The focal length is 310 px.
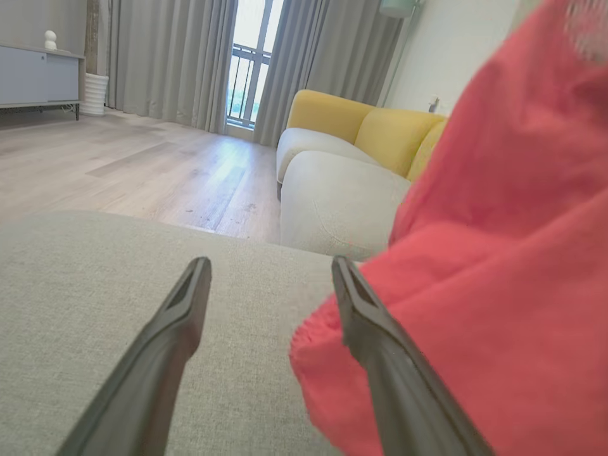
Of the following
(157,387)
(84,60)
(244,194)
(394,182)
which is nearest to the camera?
(157,387)

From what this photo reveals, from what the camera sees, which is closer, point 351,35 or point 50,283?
point 50,283

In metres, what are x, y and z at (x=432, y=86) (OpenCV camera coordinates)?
(0.934, -1.033, 2.393)

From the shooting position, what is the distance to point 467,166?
7.00 inches

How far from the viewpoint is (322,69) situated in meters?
3.448

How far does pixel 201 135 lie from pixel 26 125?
1.518 meters

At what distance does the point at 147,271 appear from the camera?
290 millimetres

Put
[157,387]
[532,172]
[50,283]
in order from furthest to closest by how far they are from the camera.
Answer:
[50,283], [532,172], [157,387]

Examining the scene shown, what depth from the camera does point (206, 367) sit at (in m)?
0.206

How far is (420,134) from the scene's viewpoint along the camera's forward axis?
1.698 meters

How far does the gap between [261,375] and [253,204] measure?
4.920ft

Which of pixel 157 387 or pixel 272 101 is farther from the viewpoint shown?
pixel 272 101

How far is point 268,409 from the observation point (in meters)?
0.192

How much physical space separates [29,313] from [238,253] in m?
0.219

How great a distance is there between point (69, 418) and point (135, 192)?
4.699 ft

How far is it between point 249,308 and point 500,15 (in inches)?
87.89

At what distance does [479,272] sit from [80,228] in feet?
1.313

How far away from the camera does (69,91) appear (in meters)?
2.203

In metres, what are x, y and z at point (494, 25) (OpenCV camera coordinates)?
(1.048, -1.123, 1.821)

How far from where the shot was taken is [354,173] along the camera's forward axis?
46.46 inches

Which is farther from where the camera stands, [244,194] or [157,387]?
[244,194]

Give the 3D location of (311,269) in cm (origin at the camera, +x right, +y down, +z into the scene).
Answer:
(0.9, 5.2, 39.1)

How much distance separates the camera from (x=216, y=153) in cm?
258.3
